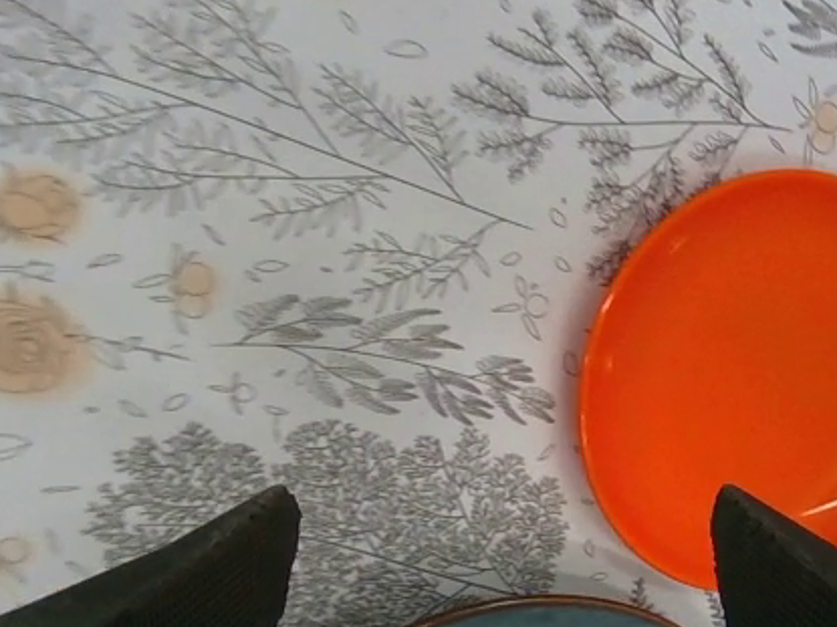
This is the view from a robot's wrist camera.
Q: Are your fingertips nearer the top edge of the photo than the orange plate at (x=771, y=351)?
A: No.
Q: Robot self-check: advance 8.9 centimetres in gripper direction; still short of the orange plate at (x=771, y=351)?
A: Yes.
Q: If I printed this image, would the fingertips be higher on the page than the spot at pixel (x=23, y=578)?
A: Yes.
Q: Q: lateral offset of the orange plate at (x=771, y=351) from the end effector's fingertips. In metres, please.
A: 0.096 metres to the right.
